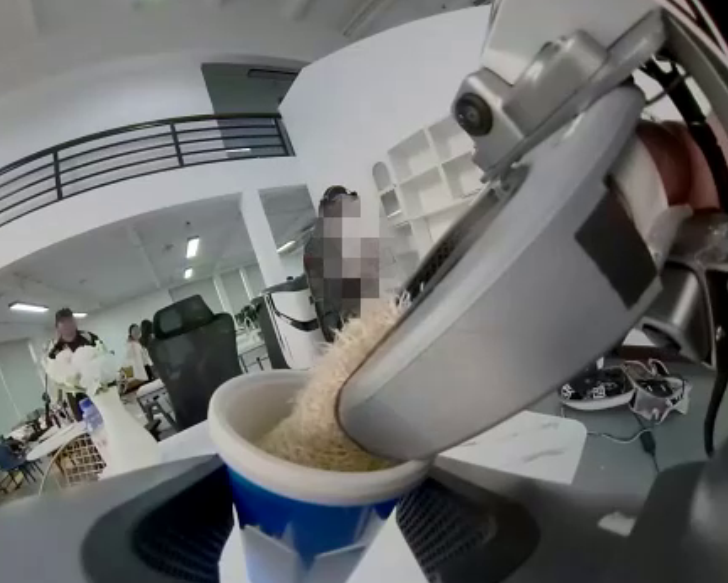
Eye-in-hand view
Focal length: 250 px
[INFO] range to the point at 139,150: 2.2m
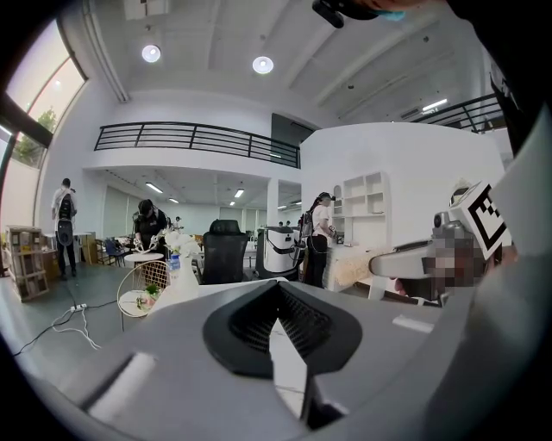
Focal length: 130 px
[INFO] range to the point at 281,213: 7.0m
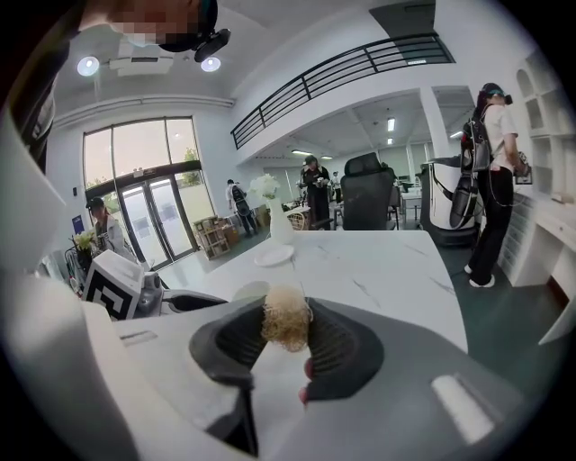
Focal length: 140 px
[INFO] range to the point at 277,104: 2.8m
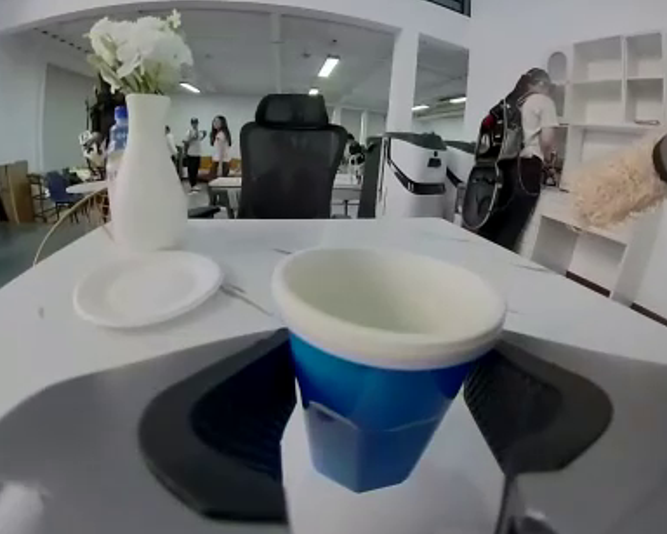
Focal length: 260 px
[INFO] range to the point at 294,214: 1.2m
